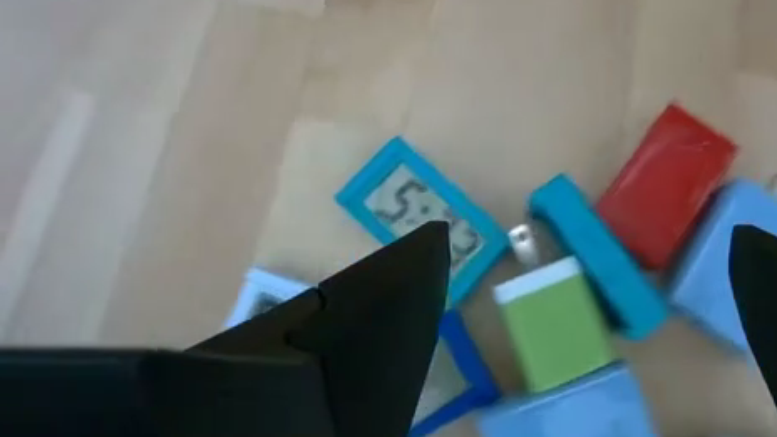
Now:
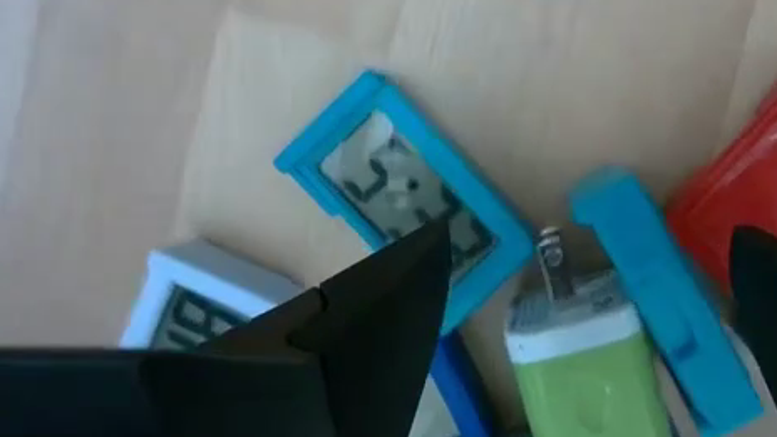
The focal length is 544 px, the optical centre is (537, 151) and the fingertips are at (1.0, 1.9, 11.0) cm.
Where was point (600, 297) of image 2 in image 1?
[554, 257]
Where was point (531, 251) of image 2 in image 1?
[507, 244]
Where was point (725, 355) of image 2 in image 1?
[639, 283]
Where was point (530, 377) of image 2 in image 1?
[511, 310]
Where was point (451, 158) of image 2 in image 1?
[449, 190]
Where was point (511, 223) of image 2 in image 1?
[492, 229]
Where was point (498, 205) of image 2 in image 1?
[482, 217]
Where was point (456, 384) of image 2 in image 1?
[461, 342]
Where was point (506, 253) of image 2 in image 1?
[490, 249]
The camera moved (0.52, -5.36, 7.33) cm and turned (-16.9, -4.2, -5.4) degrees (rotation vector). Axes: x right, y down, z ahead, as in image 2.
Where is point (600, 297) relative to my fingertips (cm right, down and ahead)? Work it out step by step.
In image 1: (554, 257)
Lens distortion: small
Corrected for the turn = (554, 257) rotated by (16.9, 4.2, 5.4) degrees = (591, 98)
Parallax in y = 98 - 297 = -199 px
Pixels from centre = 98 - 151 = -53 px
Depth = (focal length * move down - pixels from centre * move ahead) / parallax = (544 * (-5.36) - (-53) * 7.33) / (-199) = (-2915.84 - (-388.49)) / (-199) = -2527.35 / (-199) = 12.7 cm
Right of the camera = (x - centre x) * depth / focal length = (600 - 537) * 12.7 / 544 = 1.5 cm
Down from the camera = (y - centre y) * depth / focal length = (297 - 151) * 12.7 / 544 = 3.4 cm
Offset = (right, down, depth) - fingertips = (1.5, 3.4, 12.7) - (1.0, 1.9, 11.0) = (0.5, 1.5, 1.7) cm
Would closing now pinch that exact spot? no
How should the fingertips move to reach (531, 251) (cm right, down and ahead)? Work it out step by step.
In image 1: (507, 244)
Lens distortion: small
Corrected for the turn = (507, 244) rotated by (16.9, 4.2, 5.4) degrees = (546, 81)
Parallax in y = 81 - 251 = -170 px
Pixels from centre = 81 - 151 = -70 px
Depth = (focal length * move down - pixels from centre * move ahead) / parallax = (544 * (-5.36) - (-70) * 7.33) / (-170) = (-2915.84 - (-513.1)) / (-170) = -2402.74 / (-170) = 14.1 cm
Right of the camera = (x - centre x) * depth / focal length = (531 - 537) * 14.1 / 544 = -0.2 cm
Down from the camera = (y - centre y) * depth / focal length = (251 - 151) * 14.1 / 544 = 2.6 cm
Offset = (right, down, depth) - fingertips = (-0.2, 2.6, 14.1) - (1.0, 1.9, 11.0) = (-1.2, 0.7, 3.1) cm
Would closing now pinch that exact spot? no
